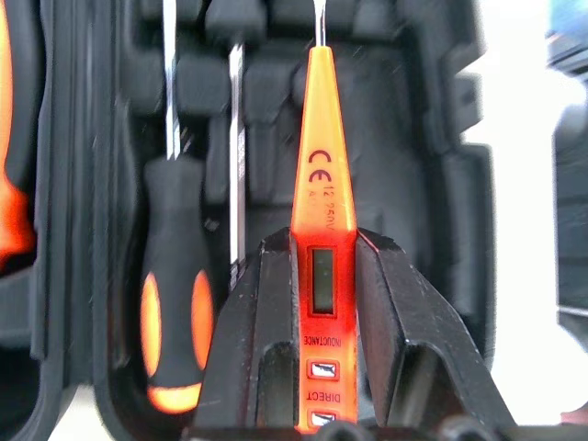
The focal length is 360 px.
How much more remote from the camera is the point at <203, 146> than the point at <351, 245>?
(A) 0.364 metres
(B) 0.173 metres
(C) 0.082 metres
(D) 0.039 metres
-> D
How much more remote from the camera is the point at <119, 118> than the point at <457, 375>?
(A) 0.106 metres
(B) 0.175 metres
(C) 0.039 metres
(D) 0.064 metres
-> D
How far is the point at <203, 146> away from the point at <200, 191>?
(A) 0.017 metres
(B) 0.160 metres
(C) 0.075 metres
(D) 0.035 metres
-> A
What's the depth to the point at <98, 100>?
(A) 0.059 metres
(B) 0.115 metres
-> B
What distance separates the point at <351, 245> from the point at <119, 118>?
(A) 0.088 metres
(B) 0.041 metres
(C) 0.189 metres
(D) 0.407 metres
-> A
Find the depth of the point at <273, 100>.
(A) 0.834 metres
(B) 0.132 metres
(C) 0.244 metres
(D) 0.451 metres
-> B
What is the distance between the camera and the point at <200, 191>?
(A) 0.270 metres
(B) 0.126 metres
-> B
